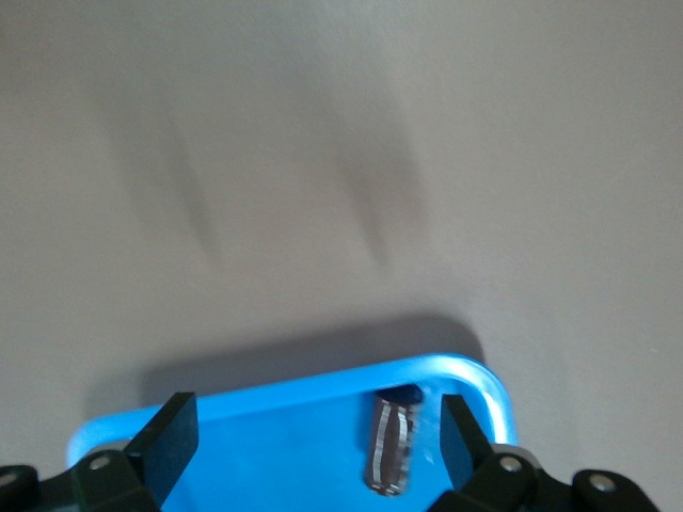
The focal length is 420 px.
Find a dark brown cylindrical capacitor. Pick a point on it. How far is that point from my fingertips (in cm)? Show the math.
Where the fingertips would meet: pixel (318, 416), depth ≈ 16.4 cm
Dark brown cylindrical capacitor: pixel (397, 404), depth ≈ 22.5 cm
Forward = object depth − fingertip depth = 22.5 − 16.4 = 6.1 cm
Right of the fingertips ≈ 3.9 cm
Down from the fingertips ≈ 1.6 cm
Total distance = √(forward² + right² + down²) = √(6.1² + 3.9² + 1.6²) = 7.4 cm
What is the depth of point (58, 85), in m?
0.225
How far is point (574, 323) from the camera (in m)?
0.238
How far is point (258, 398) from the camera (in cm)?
22.6
